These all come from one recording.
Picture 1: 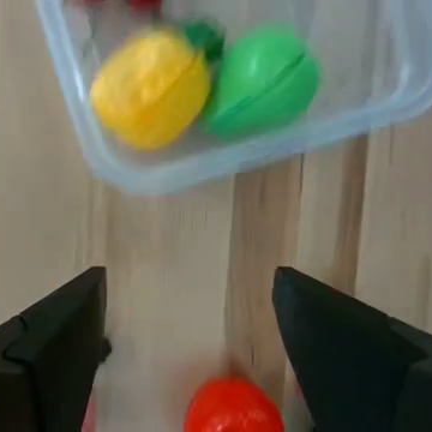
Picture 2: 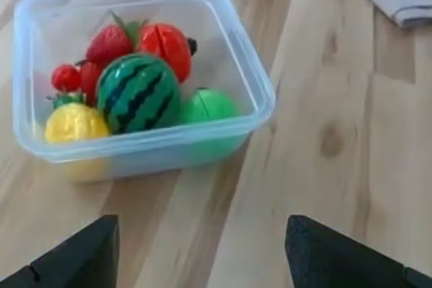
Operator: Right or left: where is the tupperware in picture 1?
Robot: right
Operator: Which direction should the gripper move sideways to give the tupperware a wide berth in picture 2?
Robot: right
